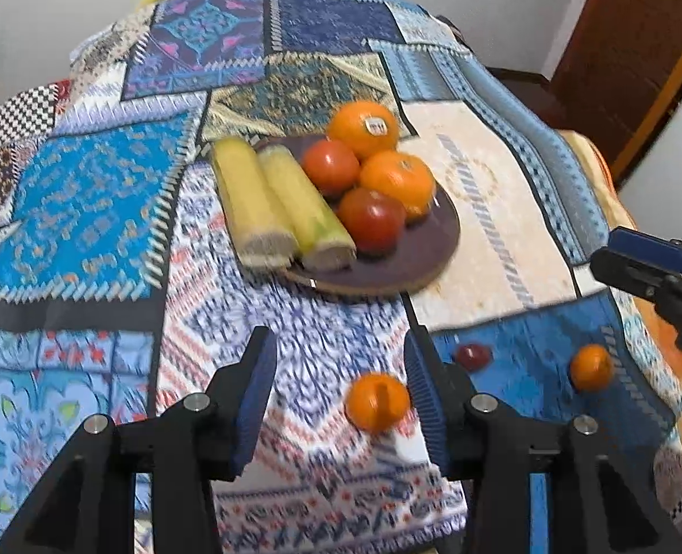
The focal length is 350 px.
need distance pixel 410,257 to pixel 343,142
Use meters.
0.112m

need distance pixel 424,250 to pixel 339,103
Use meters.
0.220m

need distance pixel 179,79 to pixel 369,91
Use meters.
0.254m

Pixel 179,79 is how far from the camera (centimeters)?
37.6cm

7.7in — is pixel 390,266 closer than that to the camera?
No

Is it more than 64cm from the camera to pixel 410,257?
No

